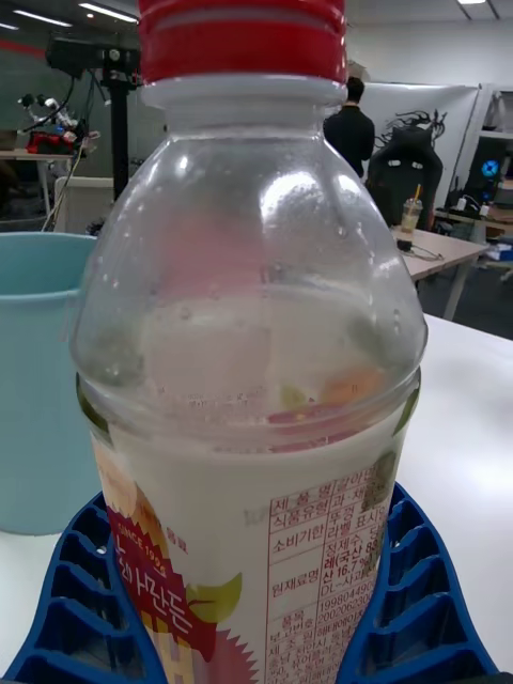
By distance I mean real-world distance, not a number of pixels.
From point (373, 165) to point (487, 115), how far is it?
3590mm

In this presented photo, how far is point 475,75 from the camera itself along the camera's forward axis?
5.516m

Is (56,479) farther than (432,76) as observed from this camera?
No

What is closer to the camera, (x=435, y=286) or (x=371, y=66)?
(x=435, y=286)

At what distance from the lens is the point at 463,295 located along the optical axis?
3959 mm

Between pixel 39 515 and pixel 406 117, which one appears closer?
pixel 39 515

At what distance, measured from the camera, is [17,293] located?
0.388m

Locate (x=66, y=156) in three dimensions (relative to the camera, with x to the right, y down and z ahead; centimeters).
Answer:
(-197.9, -197.8, 438.7)

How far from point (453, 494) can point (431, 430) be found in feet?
0.375

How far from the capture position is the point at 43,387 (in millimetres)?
290

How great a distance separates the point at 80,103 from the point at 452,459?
7991mm

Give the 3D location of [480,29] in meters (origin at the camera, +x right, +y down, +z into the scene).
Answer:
(2.924, -4.075, 5.385)

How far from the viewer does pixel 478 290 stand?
4.116 m

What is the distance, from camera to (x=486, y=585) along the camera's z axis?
344 millimetres

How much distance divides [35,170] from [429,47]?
544.3cm

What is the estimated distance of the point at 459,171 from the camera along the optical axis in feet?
17.968

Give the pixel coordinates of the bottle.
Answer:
[251,374]

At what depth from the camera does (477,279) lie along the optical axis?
4462mm
